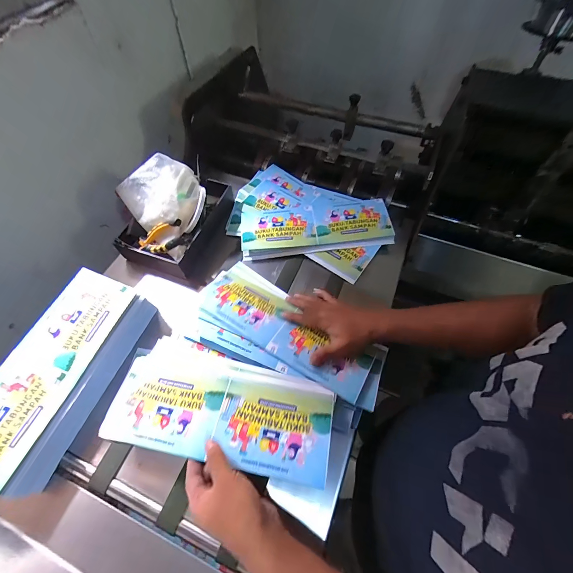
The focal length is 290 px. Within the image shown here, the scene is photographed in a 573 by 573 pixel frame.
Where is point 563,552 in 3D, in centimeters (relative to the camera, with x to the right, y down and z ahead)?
(16.0, 15.3, 16.8)

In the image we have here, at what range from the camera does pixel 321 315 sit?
0.49 m

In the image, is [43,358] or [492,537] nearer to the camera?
[492,537]

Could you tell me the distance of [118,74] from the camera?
654 mm

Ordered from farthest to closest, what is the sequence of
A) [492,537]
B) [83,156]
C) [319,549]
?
[83,156]
[319,549]
[492,537]

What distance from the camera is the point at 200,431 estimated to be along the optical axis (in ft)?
1.28

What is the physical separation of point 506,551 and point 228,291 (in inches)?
17.50

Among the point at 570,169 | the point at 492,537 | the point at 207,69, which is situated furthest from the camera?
the point at 207,69

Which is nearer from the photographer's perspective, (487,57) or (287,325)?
(287,325)

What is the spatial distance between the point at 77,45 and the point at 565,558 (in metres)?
0.91

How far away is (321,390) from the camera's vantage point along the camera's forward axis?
430 mm

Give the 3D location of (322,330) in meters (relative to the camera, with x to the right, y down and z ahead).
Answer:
(0.060, 0.074, 0.484)

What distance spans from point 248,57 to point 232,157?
0.28 meters

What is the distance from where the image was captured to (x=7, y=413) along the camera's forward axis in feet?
1.30

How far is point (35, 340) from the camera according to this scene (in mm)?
439

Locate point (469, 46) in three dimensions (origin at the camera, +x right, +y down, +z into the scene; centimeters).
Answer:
(46.6, -61.1, 75.6)

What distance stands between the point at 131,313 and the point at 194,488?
11.61 inches

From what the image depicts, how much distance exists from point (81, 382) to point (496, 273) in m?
0.91

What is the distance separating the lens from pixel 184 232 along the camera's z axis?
1.969 feet

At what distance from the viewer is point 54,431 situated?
0.41m

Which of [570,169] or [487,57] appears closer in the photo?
[570,169]

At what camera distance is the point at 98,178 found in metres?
0.72

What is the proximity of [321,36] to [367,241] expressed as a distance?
2.115 feet
